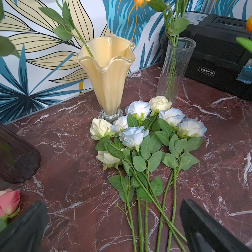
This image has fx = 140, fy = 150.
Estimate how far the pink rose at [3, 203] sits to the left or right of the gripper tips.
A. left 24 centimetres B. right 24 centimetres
A

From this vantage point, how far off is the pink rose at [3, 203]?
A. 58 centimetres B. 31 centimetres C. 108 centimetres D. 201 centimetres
B

